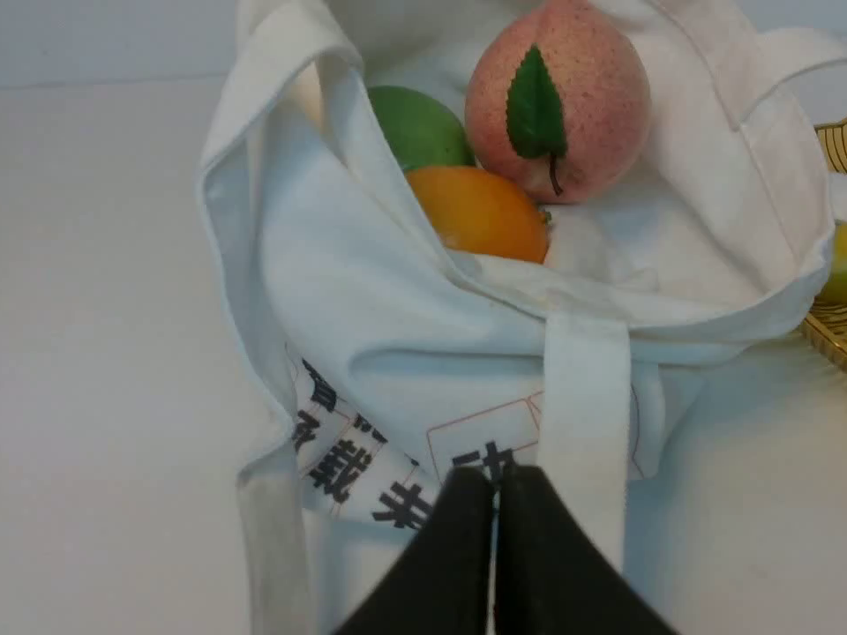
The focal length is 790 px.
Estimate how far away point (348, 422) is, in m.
0.243
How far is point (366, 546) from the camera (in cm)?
26.5
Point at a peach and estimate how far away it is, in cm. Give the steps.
Pixel: (590, 56)
Opposite edges: (494, 171), (626, 39)
Size in the image = √((626 - 494)² + (171 - 39)²) = 187 px
True size ≈ 5.9 cm
Depth = focal length · true size / size in the image = 790 · 5.9 / 187 = 24.9 cm
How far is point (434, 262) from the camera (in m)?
0.211
